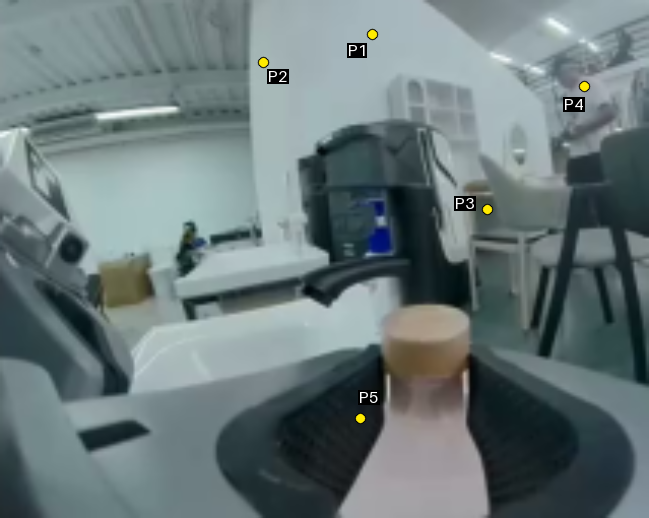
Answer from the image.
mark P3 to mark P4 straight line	1.23 m.
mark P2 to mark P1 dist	1.60 m.
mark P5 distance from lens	0.10 m.
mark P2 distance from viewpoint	1.52 m.
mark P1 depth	2.33 m.
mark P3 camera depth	1.37 m.
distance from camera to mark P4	1.12 m.
